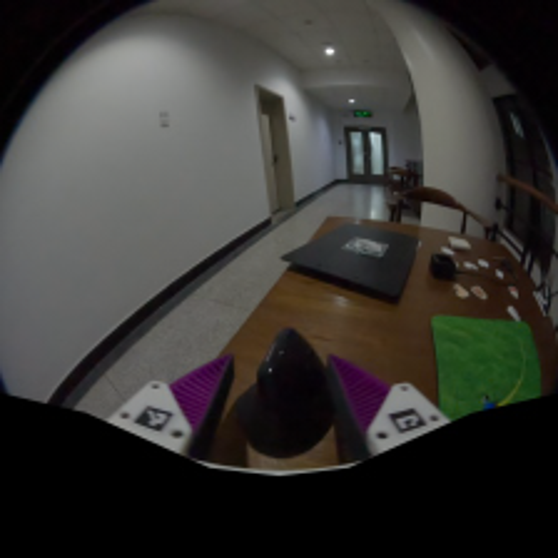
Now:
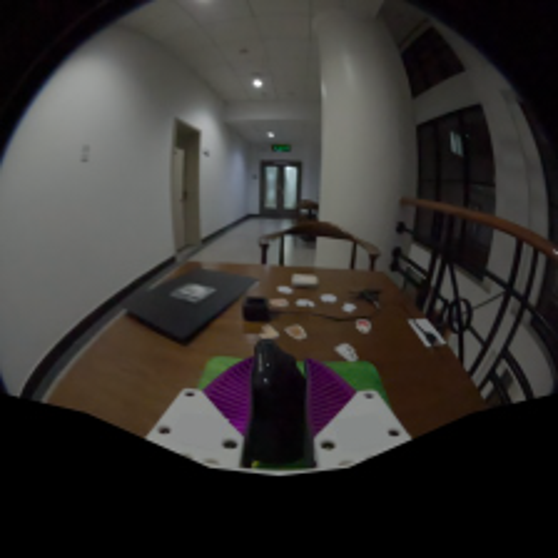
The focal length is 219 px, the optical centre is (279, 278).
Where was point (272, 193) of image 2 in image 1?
[359, 158]
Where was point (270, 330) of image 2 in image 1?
[461, 289]
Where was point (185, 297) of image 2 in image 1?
[365, 252]
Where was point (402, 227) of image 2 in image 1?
[499, 204]
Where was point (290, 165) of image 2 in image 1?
[374, 131]
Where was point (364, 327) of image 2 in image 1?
[515, 293]
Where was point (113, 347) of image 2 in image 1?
[297, 311]
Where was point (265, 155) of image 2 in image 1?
[348, 121]
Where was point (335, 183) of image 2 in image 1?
[439, 151]
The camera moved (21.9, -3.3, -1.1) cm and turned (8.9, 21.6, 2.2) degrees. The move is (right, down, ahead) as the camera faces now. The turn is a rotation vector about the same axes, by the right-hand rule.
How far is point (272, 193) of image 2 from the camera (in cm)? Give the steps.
Match in image 1: (359, 158)
Lens distortion: too large to triangulate
Depth ~ 639.9 cm
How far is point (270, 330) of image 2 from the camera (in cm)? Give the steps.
Match in image 1: (461, 289)
Lens distortion: too large to triangulate
Depth ~ 39.6 cm
